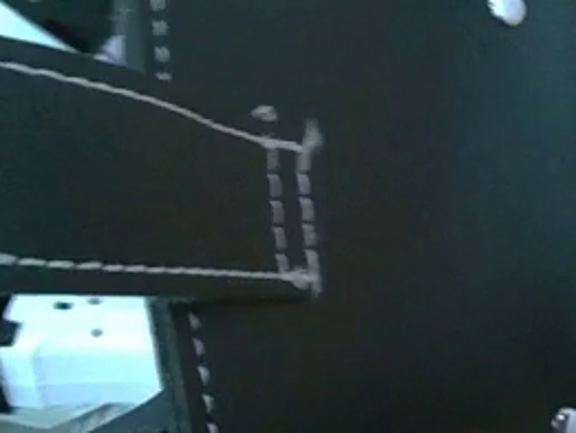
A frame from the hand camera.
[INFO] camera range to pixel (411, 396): 12.5 centimeters
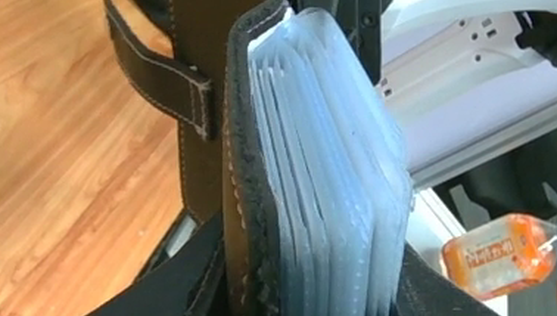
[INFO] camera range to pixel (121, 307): 9.0 centimeters
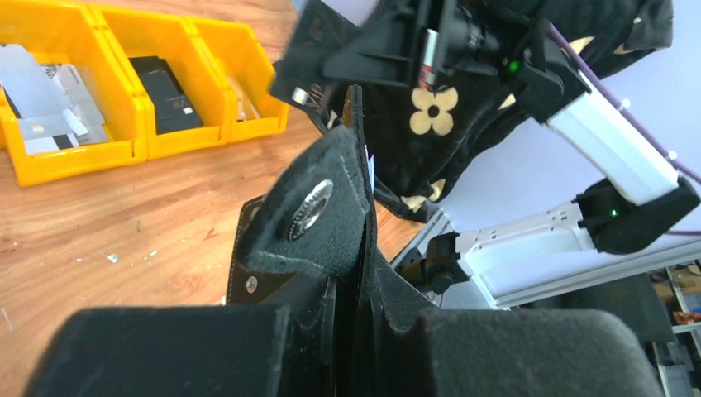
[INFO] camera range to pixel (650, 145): 40.7 centimeters
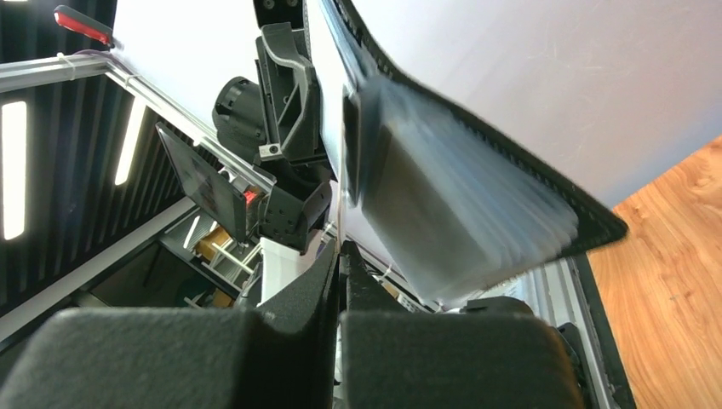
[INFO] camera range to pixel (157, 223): 432.8 centimeters
